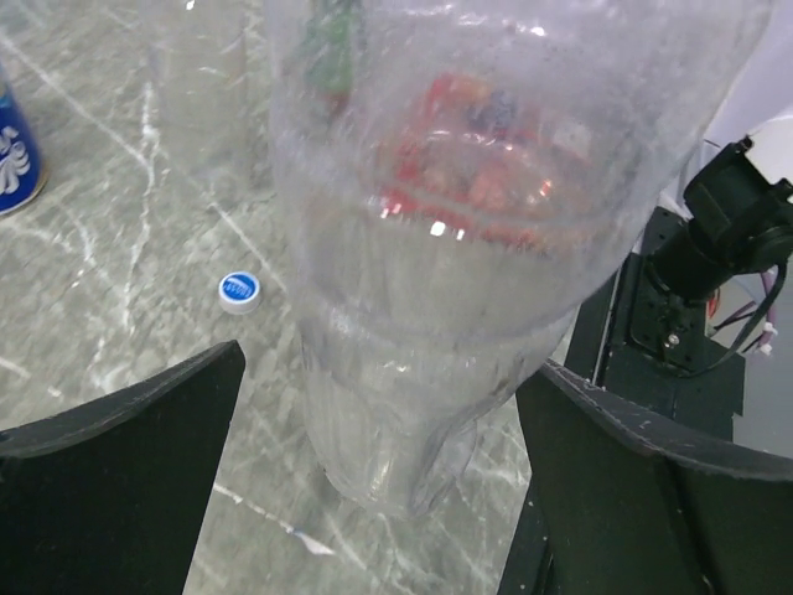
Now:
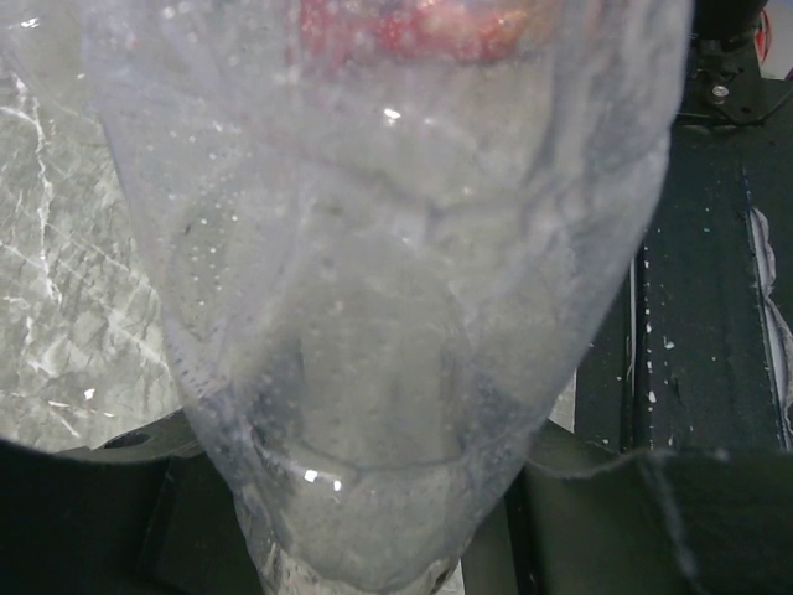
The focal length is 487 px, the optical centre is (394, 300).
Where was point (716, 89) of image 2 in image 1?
[671, 337]
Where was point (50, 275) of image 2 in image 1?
[128, 307]
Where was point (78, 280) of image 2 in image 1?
[151, 320]
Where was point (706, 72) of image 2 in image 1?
[668, 320]
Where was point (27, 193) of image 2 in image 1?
[127, 229]
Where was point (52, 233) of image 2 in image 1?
[139, 271]
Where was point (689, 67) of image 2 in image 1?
[658, 310]
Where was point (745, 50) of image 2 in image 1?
[698, 311]
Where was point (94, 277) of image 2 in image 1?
[165, 321]
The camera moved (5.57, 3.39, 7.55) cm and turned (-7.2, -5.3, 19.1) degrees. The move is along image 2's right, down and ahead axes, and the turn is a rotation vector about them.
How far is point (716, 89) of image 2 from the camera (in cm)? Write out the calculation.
In image 1: (671, 337)
Lens distortion: small
Corrected for the turn = (671, 337) rotated by (7.2, 5.3, -19.1) degrees = (723, 170)
Parallax in y = 170 - 89 = 81 px
Pixels from centre = 170 - 300 = -130 px
Depth = (focal length * move down - pixels from centre * move ahead) / parallax = (487 * 3.39 - (-130) * 7.55) / 81 = (1650.93 - (-981.5)) / 81 = 2632.43 / 81 = 32.5 cm
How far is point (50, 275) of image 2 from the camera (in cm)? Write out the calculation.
In image 1: (128, 307)
Lens distortion: small
Corrected for the turn = (128, 307) rotated by (7.2, 5.3, -19.1) degrees = (190, 323)
Parallax in x = 190 - 50 = 140 px
Pixels from centre = 190 - 394 = -204 px
Depth = (focal length * move right - pixels from centre * move ahead) / parallax = (487 * 5.57 - (-204) * 7.55) / 140 = (2712.59 - (-1540.2)) / 140 = 4252.79 / 140 = 30.4 cm
